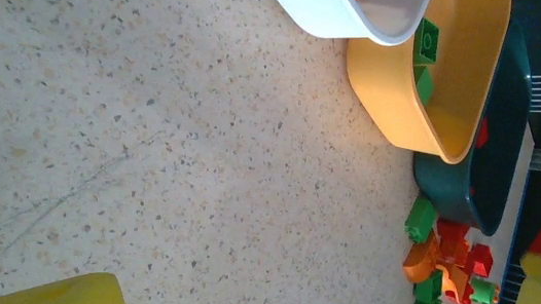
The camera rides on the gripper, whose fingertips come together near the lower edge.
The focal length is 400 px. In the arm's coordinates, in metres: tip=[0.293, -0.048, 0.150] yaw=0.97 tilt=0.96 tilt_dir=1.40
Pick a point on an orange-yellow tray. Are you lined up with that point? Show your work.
Orange-yellow tray: at (469, 7)
Going straight down, the gripper lands at: (75, 199)
Gap right in the image ≈ 0.410 m
Gap up in the image ≈ 0.148 m
Image right, in the arm's axes = (cos(yaw), sin(yaw)) = (cos(0.97), sin(0.97)) = (0.565, 0.825)
Image up, in the arm's axes = (-sin(yaw), cos(yaw)) = (-0.825, 0.565)
Move = gap right × image right + gap up × image up = 0.410 × (0.565, 0.825) + 0.148 × (-0.825, 0.565) = (0.110, 0.422) m
Goal = tip + move = (0.293, -0.048) + (0.110, 0.422) = (0.403, 0.374) m
Distance to move = √(0.110² + 0.422²) = 0.436 m
Lined up (within 0.02 m)? 0.436 ≥ 0.02, so no
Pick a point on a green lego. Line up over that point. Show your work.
Green lego: at (421, 218)
Going straight down, the gripper lands at: (75, 199)
Gap right in the image ≈ 0.333 m
Gap up in the image ≈ -0.084 m
Image right, in the arm's axes = (cos(yaw), sin(yaw)) = (cos(0.97), sin(0.97)) = (0.565, 0.825)
Image up, in the arm's axes = (-sin(yaw), cos(yaw)) = (-0.825, 0.565)
Move = gap right × image right + gap up × image up = 0.333 × (0.565, 0.825) + (-0.084) × (-0.825, 0.565) = (0.257, 0.227) m
Goal = tip + move = (0.293, -0.048) + (0.257, 0.227) = (0.550, 0.179) m
Distance to move = √(0.257² + 0.227²) = 0.343 m
Lined up before moving (within 0.02 m)? 0.343 ≥ 0.02, so no
